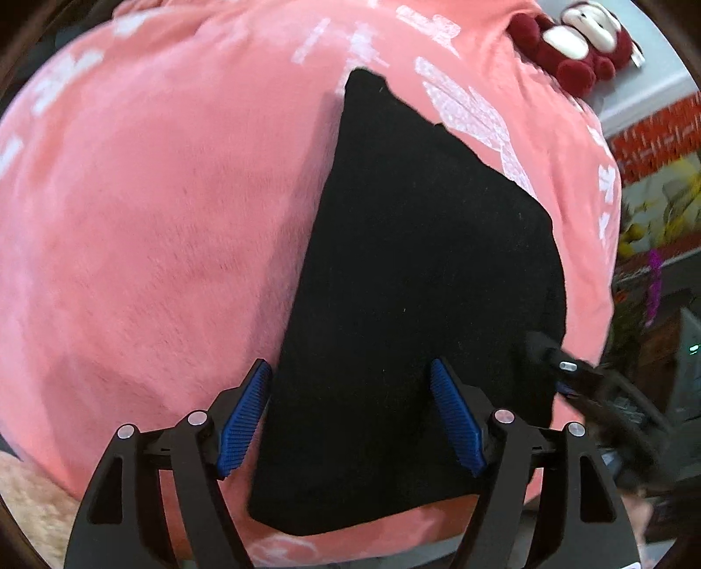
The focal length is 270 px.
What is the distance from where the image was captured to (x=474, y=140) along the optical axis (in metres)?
0.245

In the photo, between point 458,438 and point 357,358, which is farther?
point 357,358

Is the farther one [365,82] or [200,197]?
[365,82]

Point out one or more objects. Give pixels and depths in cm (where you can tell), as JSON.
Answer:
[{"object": "black garment", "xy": [412, 306], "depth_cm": 13.8}, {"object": "pink blanket", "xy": [153, 241], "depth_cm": 10.6}, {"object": "red plush toy", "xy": [569, 39]}]

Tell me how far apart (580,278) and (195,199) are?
0.639m

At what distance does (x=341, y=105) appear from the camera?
17.0cm

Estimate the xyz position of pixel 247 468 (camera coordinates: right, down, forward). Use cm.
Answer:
(-4.9, 8.4, 10.3)

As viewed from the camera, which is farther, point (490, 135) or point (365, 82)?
point (490, 135)

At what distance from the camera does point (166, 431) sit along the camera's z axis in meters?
0.066

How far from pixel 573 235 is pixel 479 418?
613mm

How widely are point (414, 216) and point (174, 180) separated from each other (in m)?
0.138

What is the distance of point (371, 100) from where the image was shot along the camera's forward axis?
0.527 ft

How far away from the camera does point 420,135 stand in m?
0.168

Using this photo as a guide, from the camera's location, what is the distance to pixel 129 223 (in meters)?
0.102

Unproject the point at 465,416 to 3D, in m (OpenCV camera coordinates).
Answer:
(0.039, 0.042, 0.079)

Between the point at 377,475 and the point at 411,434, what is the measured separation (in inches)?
1.13

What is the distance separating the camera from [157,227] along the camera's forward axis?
4.26 inches

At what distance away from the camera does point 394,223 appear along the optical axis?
0.144 metres
